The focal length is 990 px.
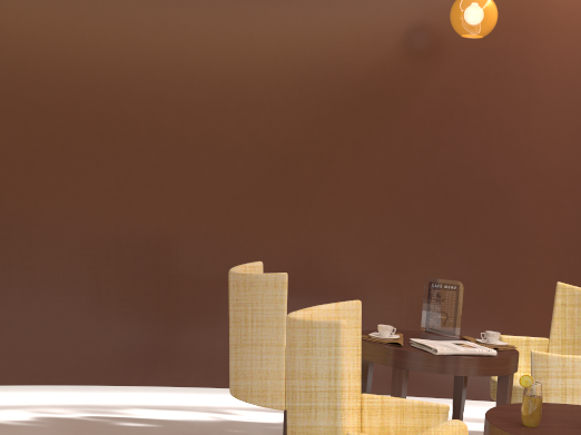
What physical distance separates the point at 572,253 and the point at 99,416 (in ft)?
11.2

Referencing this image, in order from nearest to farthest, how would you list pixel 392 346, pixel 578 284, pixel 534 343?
pixel 392 346, pixel 534 343, pixel 578 284

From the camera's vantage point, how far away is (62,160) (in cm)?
605

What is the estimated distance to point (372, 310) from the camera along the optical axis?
6729 millimetres

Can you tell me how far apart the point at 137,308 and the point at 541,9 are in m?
3.45

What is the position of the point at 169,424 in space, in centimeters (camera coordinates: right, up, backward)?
(-70, -121, -580)

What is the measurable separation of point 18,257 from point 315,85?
2.22 m

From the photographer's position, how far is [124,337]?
6265 millimetres

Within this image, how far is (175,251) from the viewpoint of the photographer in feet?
20.9

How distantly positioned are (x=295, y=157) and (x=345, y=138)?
1.22ft

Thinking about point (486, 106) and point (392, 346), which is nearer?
point (392, 346)

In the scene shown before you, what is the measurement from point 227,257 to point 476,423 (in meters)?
1.99

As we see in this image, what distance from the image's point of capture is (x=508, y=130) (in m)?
6.86

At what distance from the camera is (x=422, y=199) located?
6.77 metres

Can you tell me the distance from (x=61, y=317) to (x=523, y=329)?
314cm

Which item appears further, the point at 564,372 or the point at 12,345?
the point at 12,345

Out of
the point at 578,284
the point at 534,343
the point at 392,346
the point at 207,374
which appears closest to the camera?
the point at 392,346

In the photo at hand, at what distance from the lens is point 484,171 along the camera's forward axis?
684 centimetres

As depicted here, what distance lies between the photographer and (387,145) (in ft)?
22.0

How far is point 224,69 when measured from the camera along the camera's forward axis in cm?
641

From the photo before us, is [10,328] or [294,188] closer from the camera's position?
[10,328]

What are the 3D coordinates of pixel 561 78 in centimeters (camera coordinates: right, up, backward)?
(190, 98, -690)

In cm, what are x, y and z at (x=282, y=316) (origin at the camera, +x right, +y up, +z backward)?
(-4, -47, -477)
